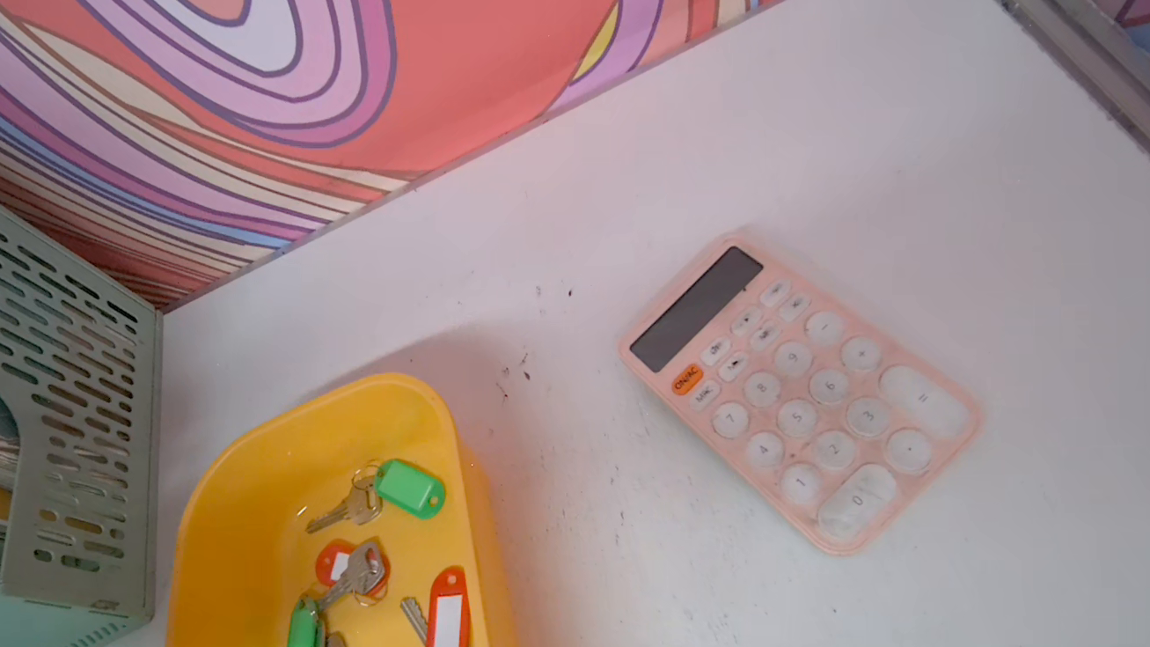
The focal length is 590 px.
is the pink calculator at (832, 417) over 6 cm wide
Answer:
Yep.
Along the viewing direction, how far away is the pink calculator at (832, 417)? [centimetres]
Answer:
26.6
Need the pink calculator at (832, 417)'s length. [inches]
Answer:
5.8
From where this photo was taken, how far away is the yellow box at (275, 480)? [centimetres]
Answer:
35.9
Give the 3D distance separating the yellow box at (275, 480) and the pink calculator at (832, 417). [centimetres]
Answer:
30.7
